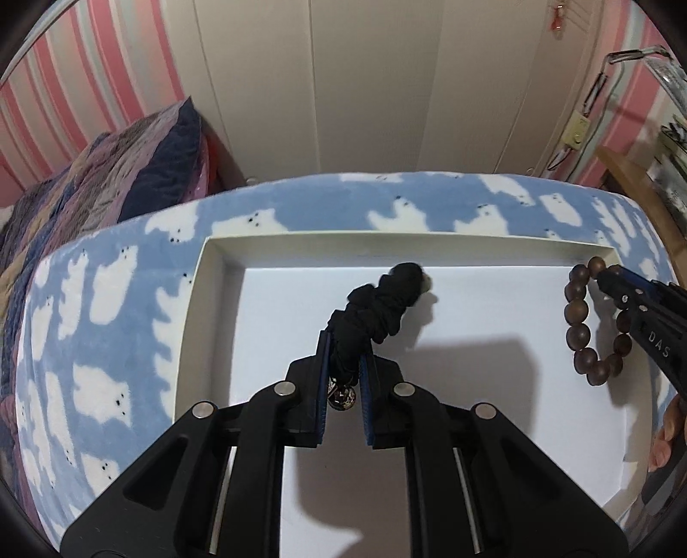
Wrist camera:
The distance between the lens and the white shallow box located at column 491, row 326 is 14.6 cm.
